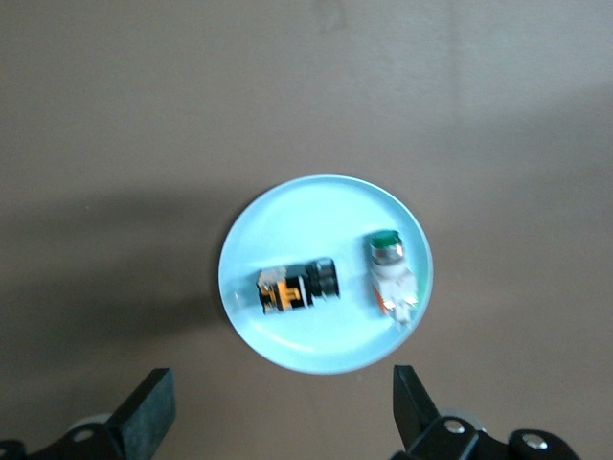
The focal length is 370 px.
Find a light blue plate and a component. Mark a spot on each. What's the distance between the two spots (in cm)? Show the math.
Light blue plate: at (311, 218), depth ≈ 32.0 cm
Component: at (290, 287), depth ≈ 30.3 cm
Offset in the image plane ≈ 6.0 cm
Depth offset = 32.0 − 30.3 = 1.7 cm
Distance = √(offset in the image plane² + depth offset²) = √(6.0² + 1.7²) = 6.2 cm
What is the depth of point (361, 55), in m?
0.289
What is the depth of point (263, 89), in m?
0.293
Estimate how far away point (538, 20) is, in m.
0.286
